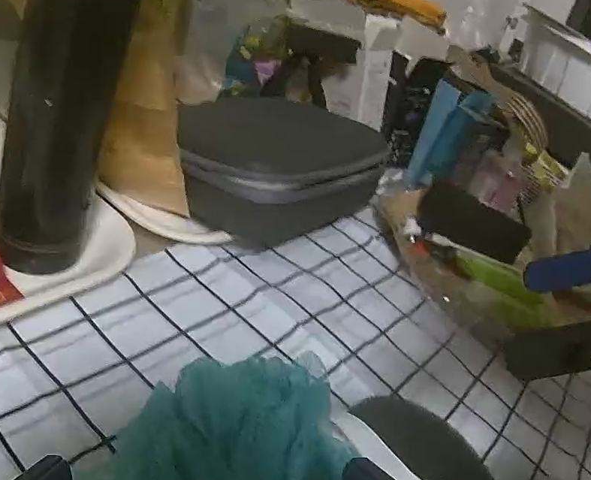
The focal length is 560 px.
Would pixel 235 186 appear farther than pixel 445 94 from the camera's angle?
No

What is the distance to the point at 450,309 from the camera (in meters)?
0.481

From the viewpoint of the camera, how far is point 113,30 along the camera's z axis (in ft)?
0.917

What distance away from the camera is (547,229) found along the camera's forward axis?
632 millimetres

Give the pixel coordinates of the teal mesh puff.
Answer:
(218, 476)

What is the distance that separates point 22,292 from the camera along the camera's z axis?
12.24 inches

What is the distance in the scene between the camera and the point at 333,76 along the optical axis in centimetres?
63.1

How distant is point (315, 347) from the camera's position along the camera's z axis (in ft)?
1.237

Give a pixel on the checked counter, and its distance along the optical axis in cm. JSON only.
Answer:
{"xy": [272, 318], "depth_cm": 38.5}

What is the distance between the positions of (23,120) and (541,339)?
28.2cm

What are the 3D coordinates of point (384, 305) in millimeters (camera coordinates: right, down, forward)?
(74, 52, 457)

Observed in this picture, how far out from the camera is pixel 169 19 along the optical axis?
0.329 metres

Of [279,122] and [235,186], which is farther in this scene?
[279,122]

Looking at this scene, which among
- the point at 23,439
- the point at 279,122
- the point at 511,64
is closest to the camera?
the point at 23,439

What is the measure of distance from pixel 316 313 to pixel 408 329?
0.085 m

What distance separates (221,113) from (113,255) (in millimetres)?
175

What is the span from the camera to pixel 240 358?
344 mm

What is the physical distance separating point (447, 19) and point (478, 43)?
6.6cm

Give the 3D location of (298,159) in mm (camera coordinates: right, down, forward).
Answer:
(3, -63, 432)
